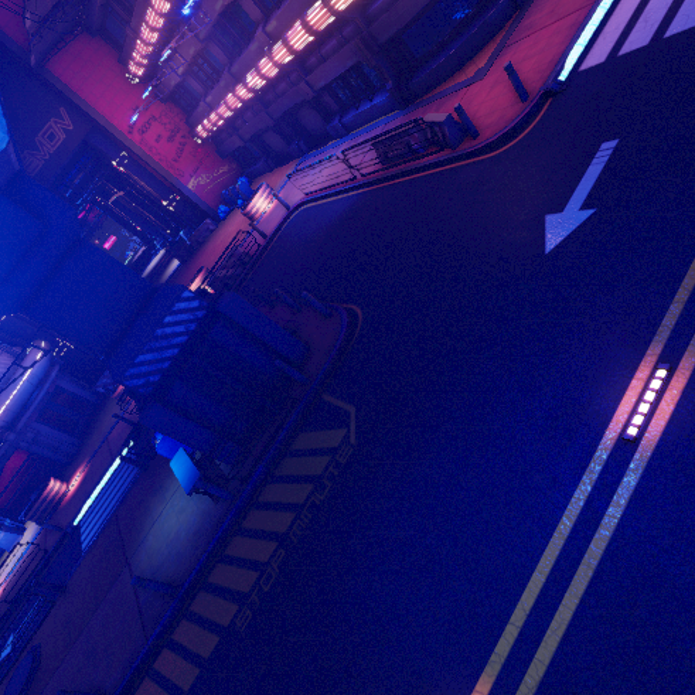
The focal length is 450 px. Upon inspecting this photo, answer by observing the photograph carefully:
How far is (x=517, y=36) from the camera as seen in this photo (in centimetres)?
1560

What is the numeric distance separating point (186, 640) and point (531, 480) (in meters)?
8.79

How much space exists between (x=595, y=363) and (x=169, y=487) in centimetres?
1353

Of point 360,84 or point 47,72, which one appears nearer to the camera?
point 360,84

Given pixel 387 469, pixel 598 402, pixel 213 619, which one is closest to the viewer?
pixel 598 402

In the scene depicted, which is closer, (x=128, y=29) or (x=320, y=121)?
(x=320, y=121)

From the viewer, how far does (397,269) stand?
1287cm

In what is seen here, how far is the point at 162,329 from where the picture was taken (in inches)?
473

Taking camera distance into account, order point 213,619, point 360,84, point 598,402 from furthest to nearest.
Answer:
point 360,84, point 213,619, point 598,402

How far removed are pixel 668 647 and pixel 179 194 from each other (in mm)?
38377

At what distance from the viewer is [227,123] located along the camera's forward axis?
30.7 meters

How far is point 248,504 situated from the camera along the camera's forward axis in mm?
11467

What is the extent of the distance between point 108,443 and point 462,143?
21.2 metres

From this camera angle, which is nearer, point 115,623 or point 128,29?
point 115,623

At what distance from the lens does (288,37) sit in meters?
20.0

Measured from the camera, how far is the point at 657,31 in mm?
10495

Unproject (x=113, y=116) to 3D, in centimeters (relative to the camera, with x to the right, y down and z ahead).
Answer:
(-1480, -1460, 3204)

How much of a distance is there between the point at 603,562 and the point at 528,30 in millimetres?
16549

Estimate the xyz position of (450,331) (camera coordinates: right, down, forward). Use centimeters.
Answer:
(225, -30, 965)

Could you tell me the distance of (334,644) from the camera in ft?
23.5

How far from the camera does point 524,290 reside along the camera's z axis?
28.7 feet

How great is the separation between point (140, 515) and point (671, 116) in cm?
1793

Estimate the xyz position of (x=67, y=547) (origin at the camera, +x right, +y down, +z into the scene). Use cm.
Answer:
(-1191, 863, 1972)
